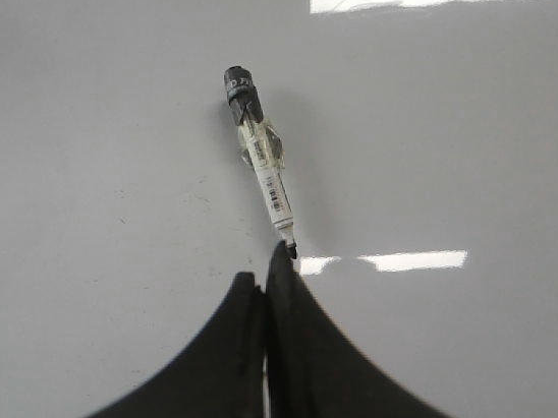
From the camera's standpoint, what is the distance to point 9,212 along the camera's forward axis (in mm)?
346

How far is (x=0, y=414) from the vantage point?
32.5 centimetres

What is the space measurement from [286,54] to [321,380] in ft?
1.078

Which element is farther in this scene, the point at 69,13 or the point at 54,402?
the point at 69,13

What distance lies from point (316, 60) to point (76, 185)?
19.6 cm

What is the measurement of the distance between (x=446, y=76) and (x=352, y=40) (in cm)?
7.4

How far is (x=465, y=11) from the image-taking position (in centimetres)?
38.0

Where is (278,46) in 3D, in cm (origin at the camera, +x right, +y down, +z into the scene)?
(0.0, -12.2, 37.2)

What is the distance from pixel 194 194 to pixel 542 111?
0.849ft

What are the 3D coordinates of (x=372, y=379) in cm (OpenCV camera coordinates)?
(1.4, 2.6, 7.6)

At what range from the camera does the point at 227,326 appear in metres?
0.095

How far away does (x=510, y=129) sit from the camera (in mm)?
365

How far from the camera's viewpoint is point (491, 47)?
0.376 metres

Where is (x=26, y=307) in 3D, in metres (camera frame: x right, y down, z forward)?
(-0.169, 0.066, 0.336)

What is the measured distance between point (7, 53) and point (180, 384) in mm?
375

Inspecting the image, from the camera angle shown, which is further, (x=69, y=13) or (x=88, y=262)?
(x=69, y=13)

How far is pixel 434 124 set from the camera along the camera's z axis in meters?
0.365

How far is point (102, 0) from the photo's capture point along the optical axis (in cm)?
37.4

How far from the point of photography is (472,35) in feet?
1.237

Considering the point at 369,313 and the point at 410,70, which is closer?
the point at 369,313

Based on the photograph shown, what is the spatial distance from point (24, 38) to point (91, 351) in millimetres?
233
